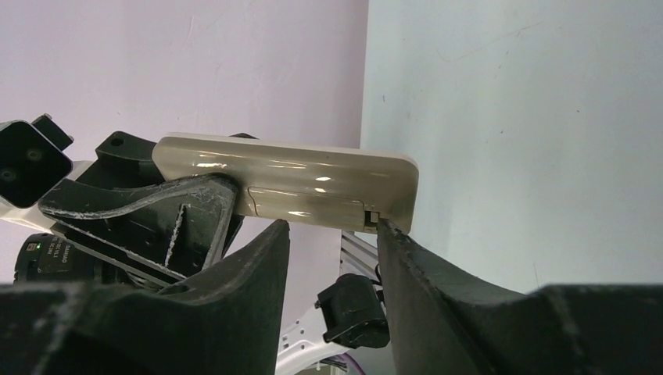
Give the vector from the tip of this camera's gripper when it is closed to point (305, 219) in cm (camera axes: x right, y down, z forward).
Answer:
(-1.4, -0.2, 1.9)

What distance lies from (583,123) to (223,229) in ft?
1.00

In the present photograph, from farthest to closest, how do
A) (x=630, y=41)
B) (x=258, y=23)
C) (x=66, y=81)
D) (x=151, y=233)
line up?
(x=258, y=23)
(x=66, y=81)
(x=630, y=41)
(x=151, y=233)

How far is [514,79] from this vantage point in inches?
13.95

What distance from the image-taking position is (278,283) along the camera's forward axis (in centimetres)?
11.7

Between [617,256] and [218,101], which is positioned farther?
[218,101]

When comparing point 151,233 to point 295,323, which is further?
point 295,323

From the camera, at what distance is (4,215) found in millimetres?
208

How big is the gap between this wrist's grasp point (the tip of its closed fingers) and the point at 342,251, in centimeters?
64.6

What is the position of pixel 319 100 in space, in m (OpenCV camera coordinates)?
(-0.032, -0.191, 0.725)

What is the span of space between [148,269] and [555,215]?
33.6cm

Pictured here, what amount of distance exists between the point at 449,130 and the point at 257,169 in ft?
1.16

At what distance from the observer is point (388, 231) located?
0.12m

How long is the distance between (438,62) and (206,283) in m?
0.47

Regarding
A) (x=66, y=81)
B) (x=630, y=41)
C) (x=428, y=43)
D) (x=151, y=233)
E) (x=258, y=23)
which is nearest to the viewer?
(x=151, y=233)

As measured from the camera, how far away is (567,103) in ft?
0.99

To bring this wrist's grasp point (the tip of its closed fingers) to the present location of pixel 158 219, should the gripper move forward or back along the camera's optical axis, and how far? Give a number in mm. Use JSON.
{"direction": "forward", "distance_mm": 35}

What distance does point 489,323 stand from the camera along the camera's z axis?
46 millimetres

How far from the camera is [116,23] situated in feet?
1.91

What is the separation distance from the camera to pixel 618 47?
26.5 cm

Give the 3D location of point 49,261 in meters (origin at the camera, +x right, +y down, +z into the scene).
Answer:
(-0.202, 0.051, 0.236)

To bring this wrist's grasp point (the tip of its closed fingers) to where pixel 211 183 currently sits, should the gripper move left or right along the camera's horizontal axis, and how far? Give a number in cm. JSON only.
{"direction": "left", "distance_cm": 5.6}

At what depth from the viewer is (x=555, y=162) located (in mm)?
311

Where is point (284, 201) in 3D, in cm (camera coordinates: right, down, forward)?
(-2.4, 0.6, 16.4)

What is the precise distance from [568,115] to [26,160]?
41.7cm

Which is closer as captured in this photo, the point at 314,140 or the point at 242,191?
the point at 242,191

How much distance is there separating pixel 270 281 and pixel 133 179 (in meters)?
0.16
